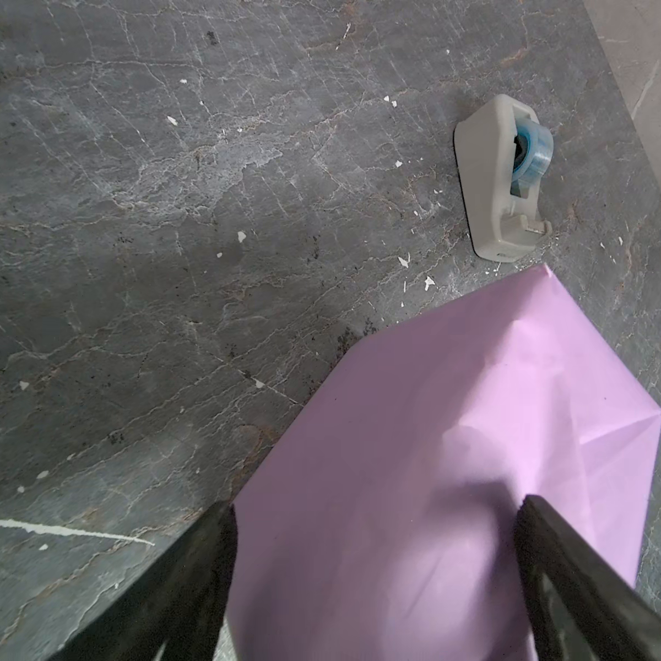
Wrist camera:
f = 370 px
On a centred gripper, which side is a bumper pad against the grey tape dispenser least needed, left or right? Answer: left
Counting pixel columns from the left edge, does the paper at <449, 458> come after the middle column? Answer: yes
A crop window starts centred on the image; to bring it closer to the grey tape dispenser, should it slide left or right? Answer: right
